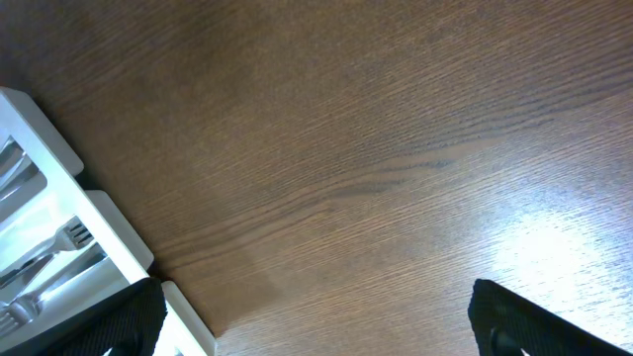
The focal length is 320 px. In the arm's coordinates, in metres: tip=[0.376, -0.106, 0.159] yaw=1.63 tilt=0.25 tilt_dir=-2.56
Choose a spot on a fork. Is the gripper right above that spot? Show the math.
Fork: pixel (21, 311)
Going straight down, the gripper lands at: (341, 176)
Gap right in the image ≈ -0.327 m
Gap up in the image ≈ -0.154 m
Image right, in the arm's axes = (cos(yaw), sin(yaw)) = (cos(1.63), sin(1.63)) = (-0.059, 0.998)
Image up, in the arm's axes = (-sin(yaw), cos(yaw)) = (-0.998, -0.059)
Move = gap right × image right + gap up × image up = -0.327 × (-0.059, 0.998) + (-0.154) × (-0.998, -0.059) = (0.173, -0.317) m
Target = tip + move = (0.376, -0.106) + (0.173, -0.317) = (0.549, -0.423) m
Distance to move = √(0.173² + (-0.317)²) = 0.361 m
Lined up (within 0.02 m)? 0.361 ≥ 0.02, so no
